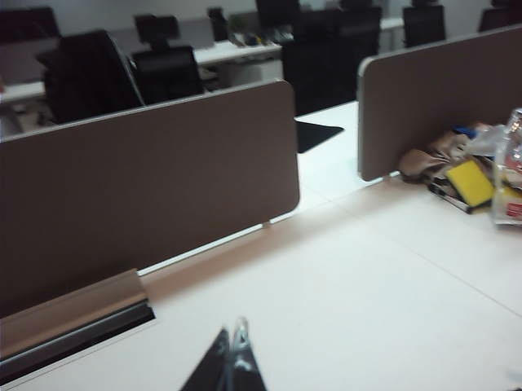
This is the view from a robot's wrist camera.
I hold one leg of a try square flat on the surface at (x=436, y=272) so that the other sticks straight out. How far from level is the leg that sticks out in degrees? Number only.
90
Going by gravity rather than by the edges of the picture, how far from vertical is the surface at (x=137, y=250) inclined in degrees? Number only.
1
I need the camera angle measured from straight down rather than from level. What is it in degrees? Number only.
62
